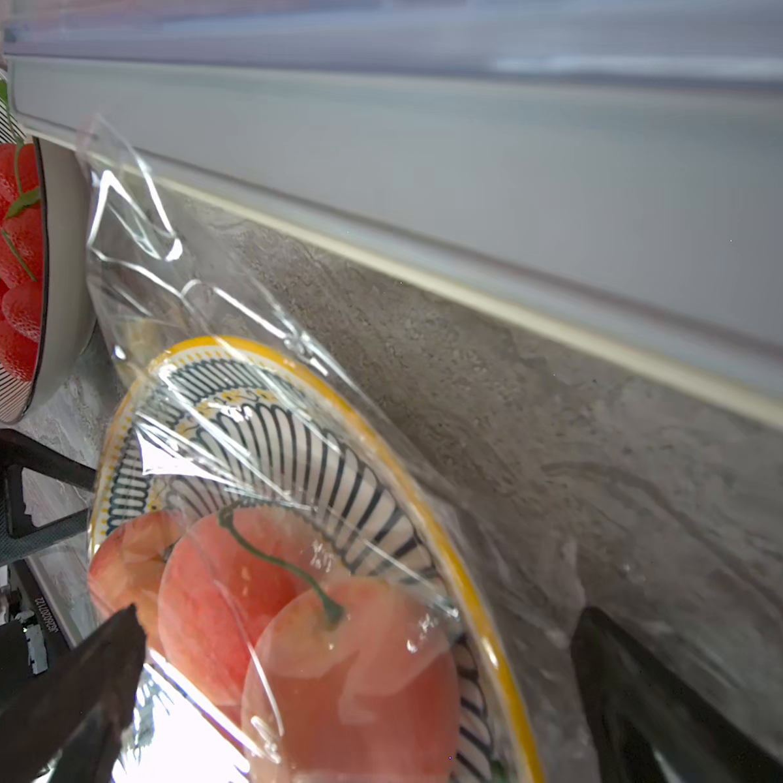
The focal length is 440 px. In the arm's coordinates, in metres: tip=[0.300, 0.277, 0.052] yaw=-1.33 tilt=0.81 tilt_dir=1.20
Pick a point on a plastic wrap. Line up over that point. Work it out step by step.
Plastic wrap: at (248, 691)
Spot straight below the gripper: (354, 634)
Offset right in the picture ≈ -0.016 m
Offset up in the picture ≈ -0.010 m
Picture right, in the arm's axes = (cos(yaw), sin(yaw)) = (cos(-1.33), sin(-1.33)) = (0.238, -0.971)
Picture up, in the arm's axes = (-sin(yaw), cos(yaw)) = (0.971, 0.238)
Move = offset right × picture right + offset up × picture up = -0.016 × (0.238, -0.971) + (-0.010) × (0.971, 0.238) = (-0.014, 0.013) m
New position = tip + move = (0.300, 0.277) + (-0.014, 0.013) = (0.286, 0.290) m
Length of the move = √((-0.014)² + 0.013²) = 0.019 m
Lined up before the move (within 0.02 m)? 0.019 < 0.02, so yes
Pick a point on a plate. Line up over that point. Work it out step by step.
Plate: at (322, 455)
Spot straight below the gripper: (354, 634)
Offset right in the picture ≈ -0.030 m
Offset up in the picture ≈ 0.030 m
Picture right, in the arm's axes = (cos(yaw), sin(yaw)) = (cos(-1.33), sin(-1.33)) = (0.238, -0.971)
Picture up, in the arm's axes = (-sin(yaw), cos(yaw)) = (0.971, 0.238)
Move = offset right × picture right + offset up × picture up = -0.030 × (0.238, -0.971) + 0.030 × (0.971, 0.238) = (0.022, 0.036) m
New position = tip + move = (0.300, 0.277) + (0.022, 0.036) = (0.322, 0.313) m
Length of the move = √(0.022² + 0.036²) = 0.042 m
Lined up before the move (within 0.02 m)? 0.042 ≥ 0.02, so no
